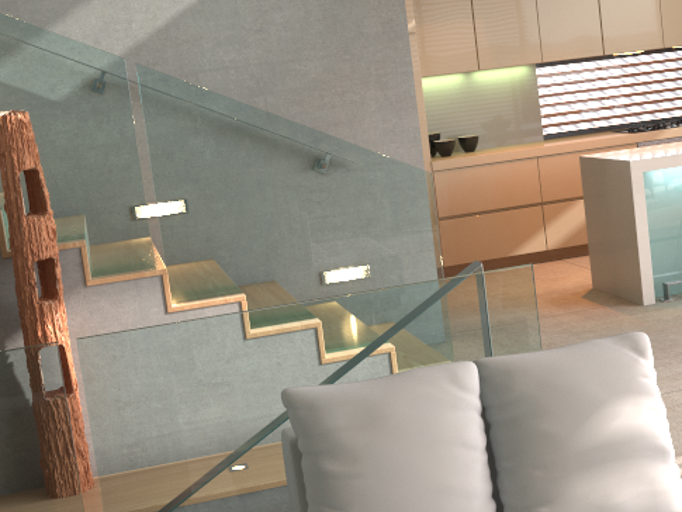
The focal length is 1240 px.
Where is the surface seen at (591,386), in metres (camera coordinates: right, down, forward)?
(0.62, 0.32, 3.04)

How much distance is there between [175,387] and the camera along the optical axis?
3525 mm

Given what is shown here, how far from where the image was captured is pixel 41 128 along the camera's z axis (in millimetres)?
5430

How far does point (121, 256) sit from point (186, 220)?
1.06 ft

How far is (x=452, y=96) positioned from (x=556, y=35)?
95 centimetres

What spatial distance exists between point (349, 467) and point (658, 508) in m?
0.78

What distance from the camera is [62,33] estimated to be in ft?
21.9

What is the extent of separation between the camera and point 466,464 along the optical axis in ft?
9.73

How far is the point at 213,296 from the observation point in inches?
223

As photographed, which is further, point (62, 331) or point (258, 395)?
point (62, 331)

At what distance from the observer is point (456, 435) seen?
2.97m

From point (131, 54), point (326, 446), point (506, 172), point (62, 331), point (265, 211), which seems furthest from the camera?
point (506, 172)

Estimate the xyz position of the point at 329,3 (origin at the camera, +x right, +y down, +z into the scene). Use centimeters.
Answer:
(-6, -141, 694)

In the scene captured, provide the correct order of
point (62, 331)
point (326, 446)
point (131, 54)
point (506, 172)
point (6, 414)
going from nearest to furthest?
point (326, 446) → point (6, 414) → point (62, 331) → point (131, 54) → point (506, 172)

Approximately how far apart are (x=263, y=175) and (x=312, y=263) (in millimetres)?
466

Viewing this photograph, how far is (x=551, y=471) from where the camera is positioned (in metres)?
2.98

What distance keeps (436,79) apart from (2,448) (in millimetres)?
6888

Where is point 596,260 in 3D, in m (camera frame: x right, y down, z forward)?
(1.70, 0.03, 8.17)

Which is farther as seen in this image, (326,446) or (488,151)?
(488,151)

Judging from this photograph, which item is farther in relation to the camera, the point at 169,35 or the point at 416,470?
the point at 169,35

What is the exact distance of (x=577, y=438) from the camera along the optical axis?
9.84 ft

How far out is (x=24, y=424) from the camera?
346cm

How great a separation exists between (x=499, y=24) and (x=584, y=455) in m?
6.92
